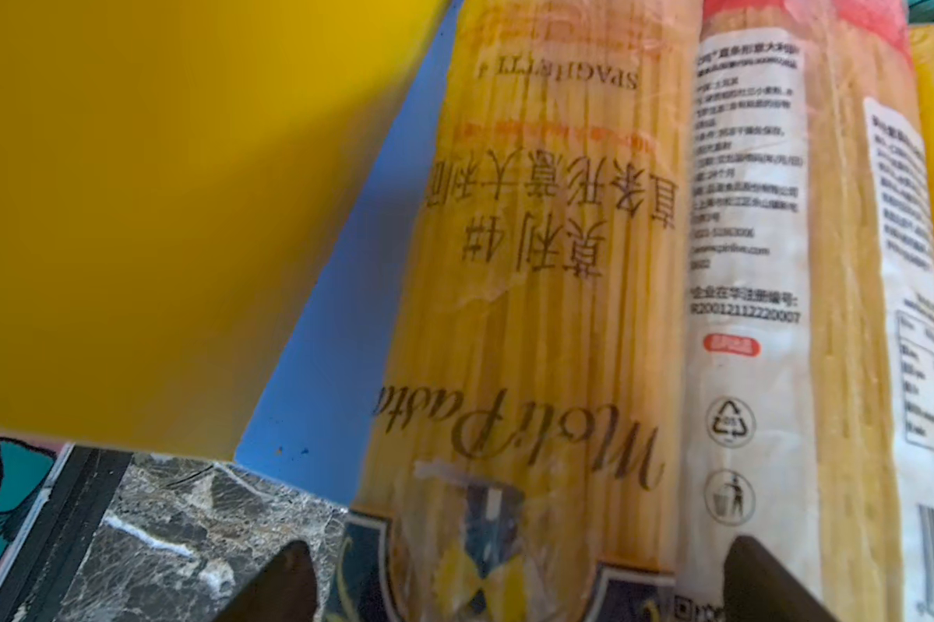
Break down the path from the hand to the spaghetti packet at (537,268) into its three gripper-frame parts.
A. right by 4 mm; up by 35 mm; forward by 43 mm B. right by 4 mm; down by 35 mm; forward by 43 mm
A
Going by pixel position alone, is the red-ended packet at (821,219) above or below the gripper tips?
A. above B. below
A
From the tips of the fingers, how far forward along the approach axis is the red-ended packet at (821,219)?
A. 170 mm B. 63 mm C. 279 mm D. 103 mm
B
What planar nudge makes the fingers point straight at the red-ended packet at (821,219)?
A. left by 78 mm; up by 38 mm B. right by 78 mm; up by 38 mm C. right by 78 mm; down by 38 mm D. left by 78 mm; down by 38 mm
B
